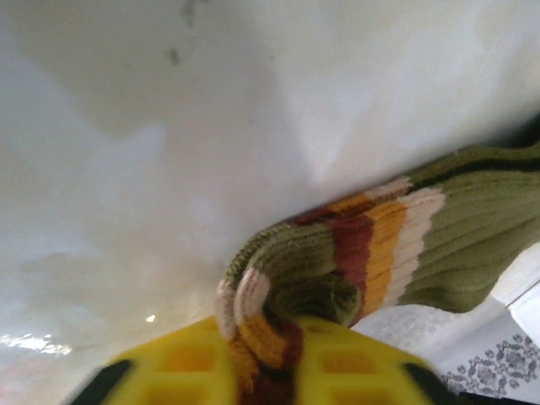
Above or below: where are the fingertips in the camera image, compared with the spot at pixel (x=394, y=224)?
below
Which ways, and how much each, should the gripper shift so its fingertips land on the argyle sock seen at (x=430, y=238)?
45 millimeters to the right, then 23 millimeters up, then 10 millimeters forward
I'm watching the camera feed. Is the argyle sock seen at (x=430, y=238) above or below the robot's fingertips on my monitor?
above
